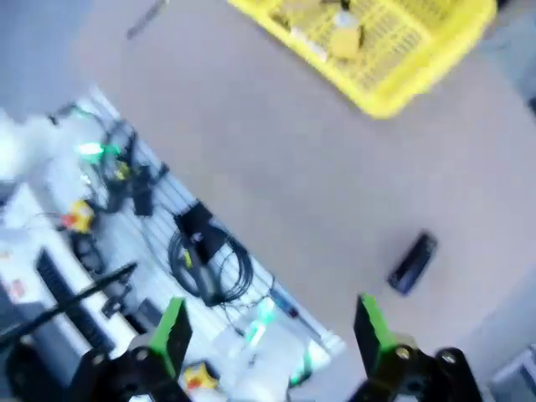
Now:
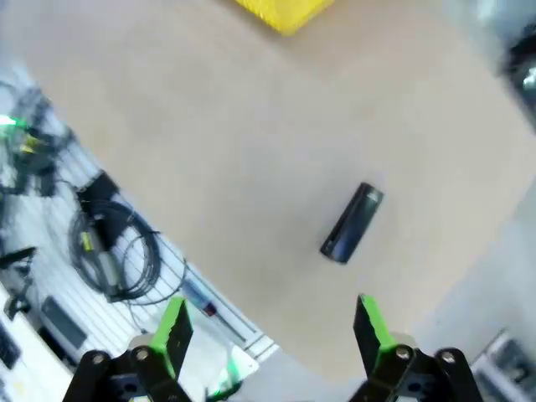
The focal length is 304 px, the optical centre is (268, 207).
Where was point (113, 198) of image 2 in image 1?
[210, 223]
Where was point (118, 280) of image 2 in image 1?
[215, 288]
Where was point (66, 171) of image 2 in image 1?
[164, 197]
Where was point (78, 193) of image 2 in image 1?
[177, 216]
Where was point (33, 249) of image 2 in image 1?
[137, 265]
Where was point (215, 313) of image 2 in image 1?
[297, 315]
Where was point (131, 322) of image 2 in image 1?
[226, 321]
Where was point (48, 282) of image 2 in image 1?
[146, 287]
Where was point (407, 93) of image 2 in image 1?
[464, 150]
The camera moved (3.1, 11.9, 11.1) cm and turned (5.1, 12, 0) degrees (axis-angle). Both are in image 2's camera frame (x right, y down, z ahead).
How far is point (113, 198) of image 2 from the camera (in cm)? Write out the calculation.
In image 1: (210, 223)
Lens distortion: too large to triangulate
Estimated depth ≈ 58.2 cm
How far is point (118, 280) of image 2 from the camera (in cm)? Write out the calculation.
In image 1: (215, 288)
Lens distortion: too large to triangulate
Estimated depth ≈ 56.8 cm
